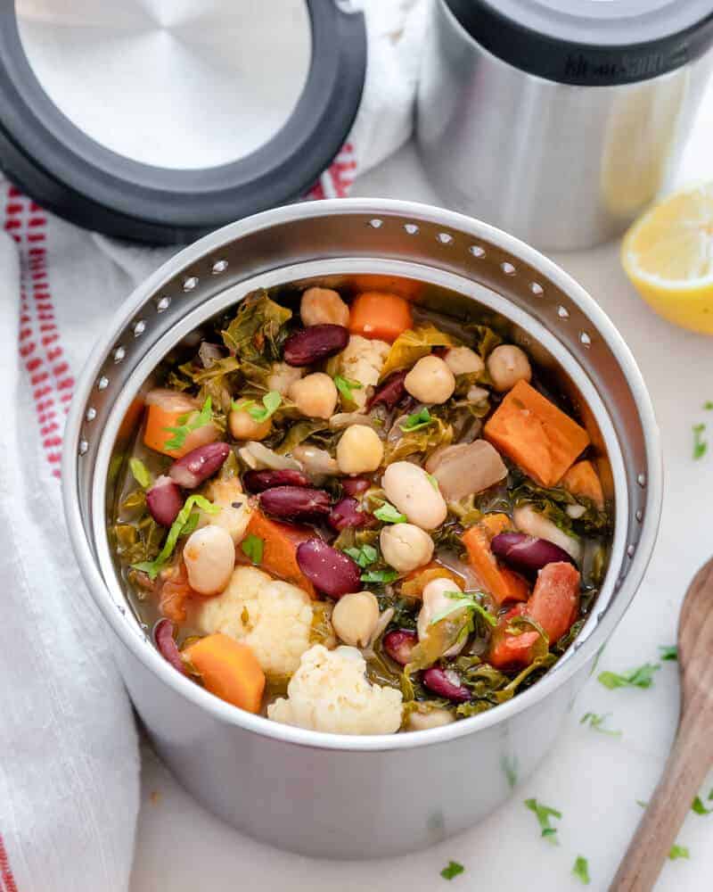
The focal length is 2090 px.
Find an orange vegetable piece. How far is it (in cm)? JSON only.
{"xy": [536, 434], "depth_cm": 44.1}
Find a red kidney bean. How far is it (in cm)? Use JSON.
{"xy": [527, 552], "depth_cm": 42.3}
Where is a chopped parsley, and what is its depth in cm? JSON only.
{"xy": [176, 532], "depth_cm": 42.8}
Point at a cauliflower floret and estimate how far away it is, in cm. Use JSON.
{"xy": [337, 696], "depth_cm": 40.3}
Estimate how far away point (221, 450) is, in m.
0.433
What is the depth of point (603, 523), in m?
0.438
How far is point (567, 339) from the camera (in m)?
0.439
